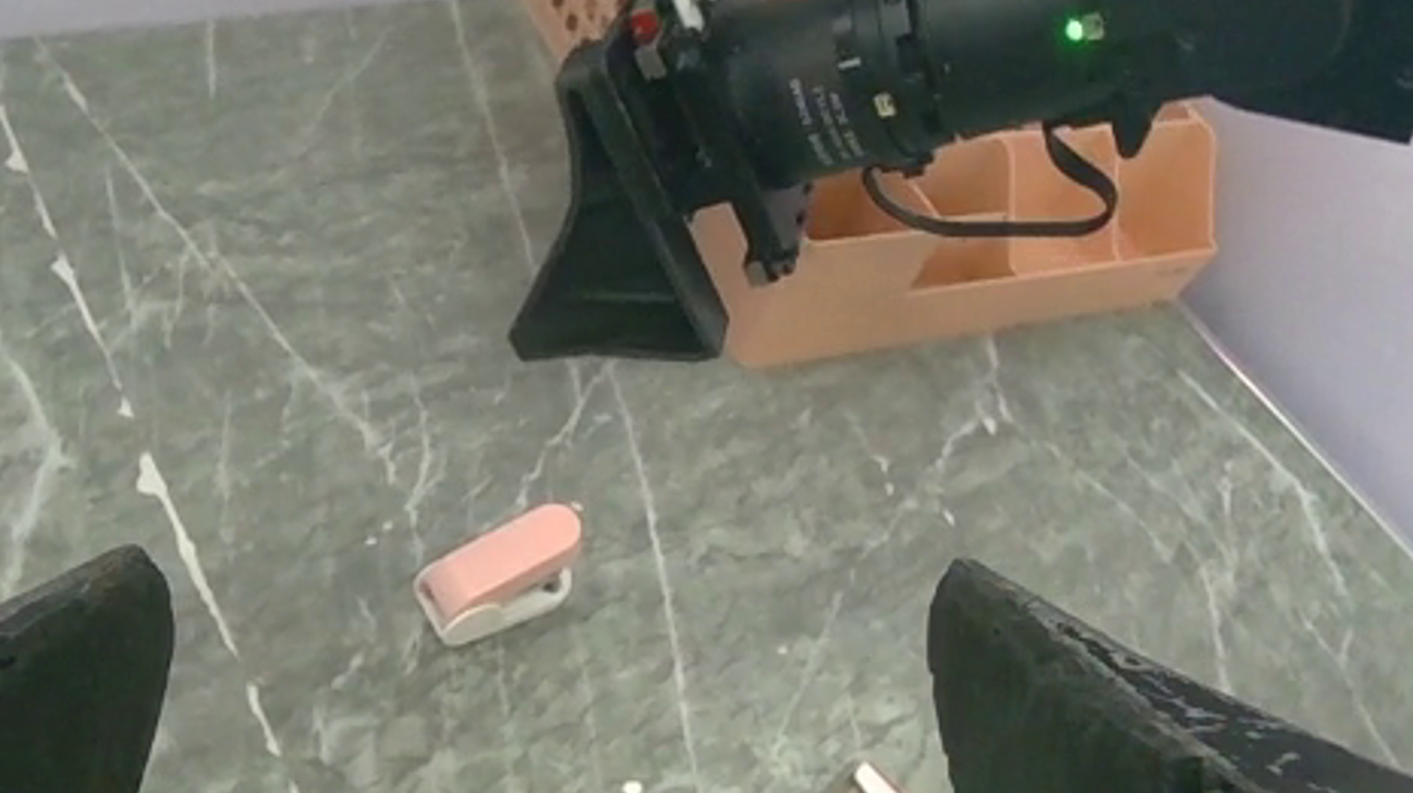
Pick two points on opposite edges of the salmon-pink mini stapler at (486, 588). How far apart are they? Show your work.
Actual size ≈ 6.4 cm
Edge pixels: (430, 618), (578, 540)
Size in pixels = √((578 − 430)² + (618 − 540)²) = 167 px
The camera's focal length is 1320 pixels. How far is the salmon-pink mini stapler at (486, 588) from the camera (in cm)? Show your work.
Distance = focal length × actual size ÷ size in pixels = 1320 × 6.4 ÷ 167 = 50.6 cm
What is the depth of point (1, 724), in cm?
10.6
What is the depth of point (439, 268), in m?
0.649
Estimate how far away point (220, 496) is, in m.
0.534
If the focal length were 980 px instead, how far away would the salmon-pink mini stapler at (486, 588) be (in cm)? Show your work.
Distance = focal length × actual size ÷ size in pixels = 980 × 6.4 ÷ 167 = 37.6 cm
